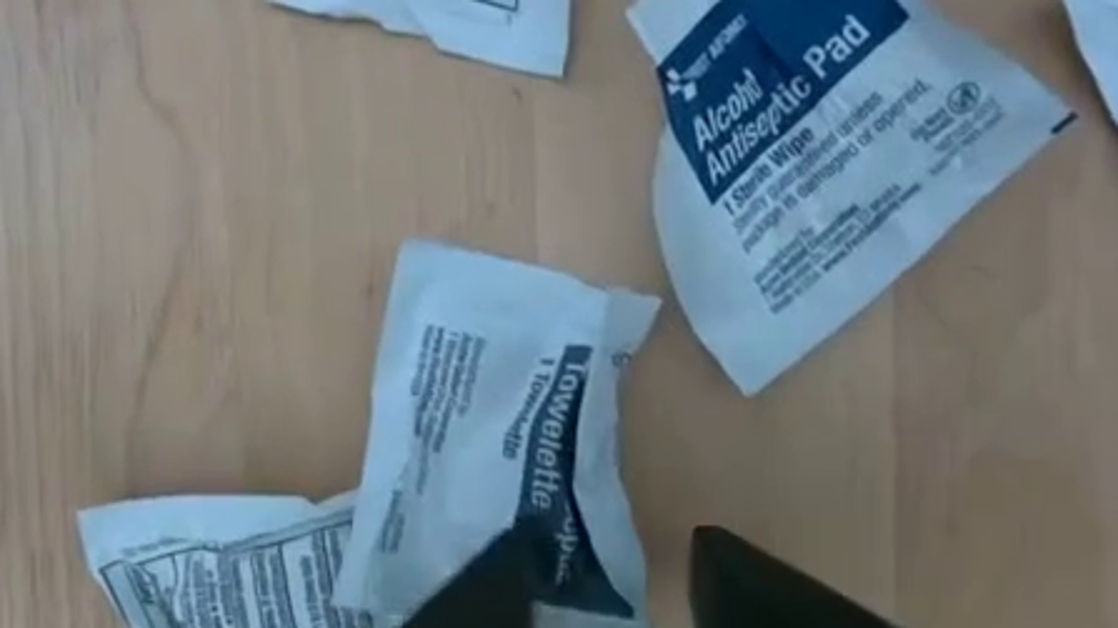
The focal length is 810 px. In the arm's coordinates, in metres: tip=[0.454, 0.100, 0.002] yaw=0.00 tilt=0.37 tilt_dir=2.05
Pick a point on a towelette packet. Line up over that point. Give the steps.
Towelette packet: pixel (501, 444)
Going straight down, the gripper lands at: (604, 554)
Gap right in the picture ≈ -0.014 m
Gap up in the picture ≈ 0.014 m
Picture right, in the arm's axes = (cos(yaw), sin(yaw)) = (cos(0.00), sin(0.00)) = (1.000, 0.000)
Picture up, in the arm's axes = (-sin(yaw), cos(yaw)) = (0.000, 1.000)
Move = gap right · picture right + gap up · picture up = -0.014 · (1.000, 0.000) + 0.014 · (0.000, 1.000) = (-0.014, 0.014) m
New position = tip + move = (0.454, 0.100) + (-0.014, 0.014) = (0.440, 0.114) m
Length of the move = √((-0.014)² + 0.014²) = 0.01980 m
Lined up to begin with (within 0.02 m)? 0.01980 < 0.02, so yes
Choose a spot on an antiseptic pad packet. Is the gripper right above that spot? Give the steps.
Antiseptic pad packet: pixel (821, 141)
Going straight down, the gripper lands at: (604, 554)
Gap right in the picture ≈ 0.027 m
Gap up in the picture ≈ 0.053 m
Picture right, in the arm's axes = (cos(yaw), sin(yaw)) = (cos(0.00), sin(0.00)) = (1.000, 0.000)
Picture up, in the arm's axes = (-sin(yaw), cos(yaw)) = (0.000, 1.000)
Move = gap right · picture right + gap up · picture up = 0.027 · (1.000, 0.000) + 0.053 · (0.000, 1.000) = (0.027, 0.053) m
New position = tip + move = (0.454, 0.100) + (0.027, 0.053) = (0.481, 0.153) m
Length of the move = √(0.027² + 0.053²) = 0.059 m
Lined up (within 0.02 m)? 0.059 ≥ 0.02, so no
